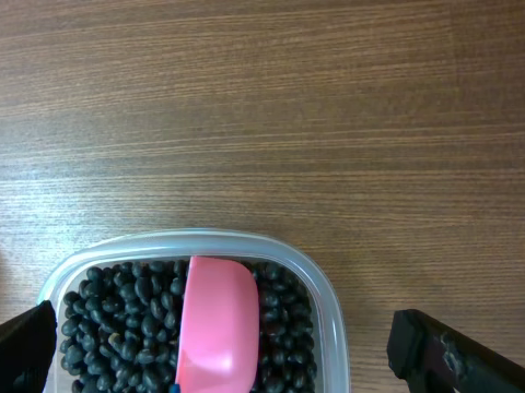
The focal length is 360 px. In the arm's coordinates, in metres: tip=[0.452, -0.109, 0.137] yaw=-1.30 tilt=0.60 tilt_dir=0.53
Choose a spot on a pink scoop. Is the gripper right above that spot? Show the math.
Pink scoop: pixel (218, 344)
Going straight down, the gripper lands at: (256, 293)
Error right in the picture ≈ -0.015 m
Error up in the picture ≈ -0.021 m
Picture right, in the arm's axes = (cos(yaw), sin(yaw)) = (cos(-1.30), sin(-1.30)) = (0.267, -0.964)
Picture up, in the arm's axes = (-sin(yaw), cos(yaw)) = (0.964, 0.267)
Move = error right * picture right + error up * picture up = -0.015 * (0.267, -0.964) + (-0.021) * (0.964, 0.267) = (-0.024, 0.009) m
New position = tip + move = (0.452, -0.109) + (-0.024, 0.009) = (0.428, -0.100) m
Distance to move = sqrt((-0.024)^2 + 0.009^2) = 0.026 m
Lined up (within 0.02 m)? 0.026 >= 0.02, so no
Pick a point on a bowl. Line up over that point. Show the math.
Bowl: pixel (177, 243)
Going straight down, the gripper lands at: (256, 293)
Error right in the picture ≈ -0.040 m
Error up in the picture ≈ 0.023 m
Picture right, in the arm's axes = (cos(yaw), sin(yaw)) = (cos(-1.30), sin(-1.30)) = (0.267, -0.964)
Picture up, in the arm's axes = (-sin(yaw), cos(yaw)) = (0.964, 0.267)
Move = error right * picture right + error up * picture up = -0.040 * (0.267, -0.964) + 0.023 * (0.964, 0.267) = (0.011, 0.045) m
New position = tip + move = (0.452, -0.109) + (0.011, 0.045) = (0.463, -0.064) m
Distance to move = sqrt(0.011^2 + 0.045^2) = 0.046 m
Lined up already (within 0.02 m)? 0.046 >= 0.02, so no
